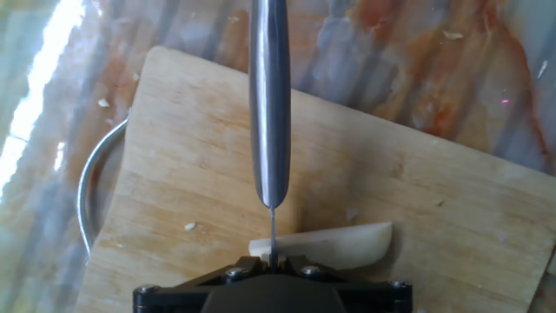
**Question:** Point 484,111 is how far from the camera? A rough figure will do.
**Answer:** It's about 30cm away.

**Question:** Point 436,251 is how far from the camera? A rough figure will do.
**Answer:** It's about 30cm away.

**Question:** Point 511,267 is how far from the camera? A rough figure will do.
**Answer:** It's about 30cm away.

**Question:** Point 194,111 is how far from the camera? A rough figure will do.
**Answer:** It's about 29cm away.

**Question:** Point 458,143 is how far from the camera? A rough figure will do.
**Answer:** It's about 29cm away.

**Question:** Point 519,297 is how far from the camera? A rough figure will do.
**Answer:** It's about 30cm away.

